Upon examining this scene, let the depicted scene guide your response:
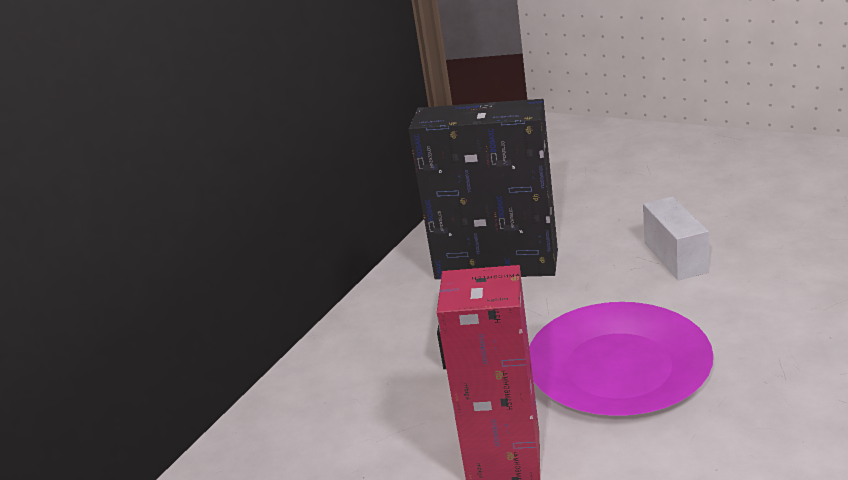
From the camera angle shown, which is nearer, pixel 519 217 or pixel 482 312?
pixel 482 312

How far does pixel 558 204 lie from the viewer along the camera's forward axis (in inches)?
54.31

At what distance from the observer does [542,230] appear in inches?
46.84

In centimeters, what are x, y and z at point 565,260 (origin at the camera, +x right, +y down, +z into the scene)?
(18.4, 2.7, 125.0)

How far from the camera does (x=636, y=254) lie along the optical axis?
1.236m

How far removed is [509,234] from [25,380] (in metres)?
0.602

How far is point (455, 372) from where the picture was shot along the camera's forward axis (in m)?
0.863

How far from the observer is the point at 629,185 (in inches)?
54.97

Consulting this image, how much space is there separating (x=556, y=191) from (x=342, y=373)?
474mm

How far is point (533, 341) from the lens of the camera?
1081 millimetres

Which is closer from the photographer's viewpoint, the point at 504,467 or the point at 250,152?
the point at 504,467

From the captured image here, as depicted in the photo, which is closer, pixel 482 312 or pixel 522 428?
pixel 482 312

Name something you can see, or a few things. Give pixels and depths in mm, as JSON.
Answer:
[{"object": "box", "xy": [490, 372], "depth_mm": 860}]

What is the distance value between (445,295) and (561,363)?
262 mm

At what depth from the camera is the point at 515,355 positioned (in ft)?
2.780

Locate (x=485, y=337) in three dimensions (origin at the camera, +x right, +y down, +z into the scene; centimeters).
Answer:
(5.4, 8.5, 84.0)

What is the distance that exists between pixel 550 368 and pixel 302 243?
0.611m

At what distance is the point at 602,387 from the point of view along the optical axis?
40.09 inches
